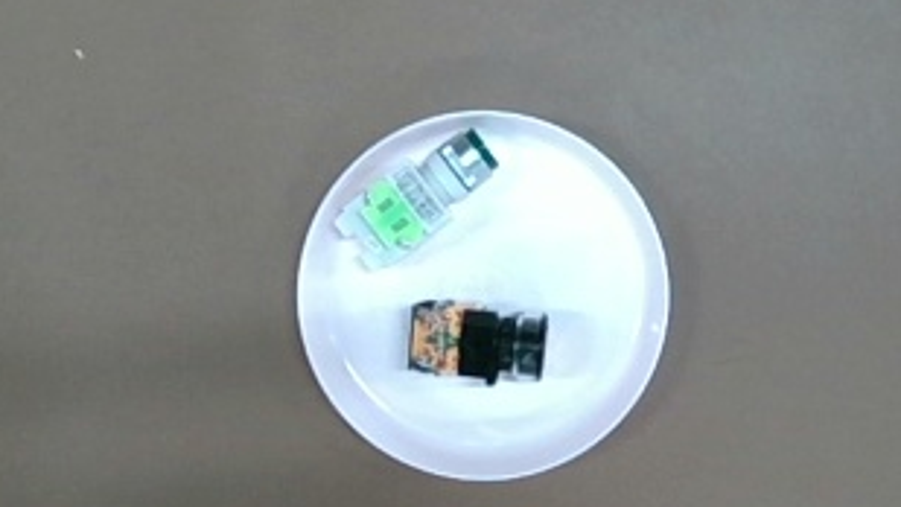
Prompt: For a 10 cm opening, is the plate narrow enough?
Response: No

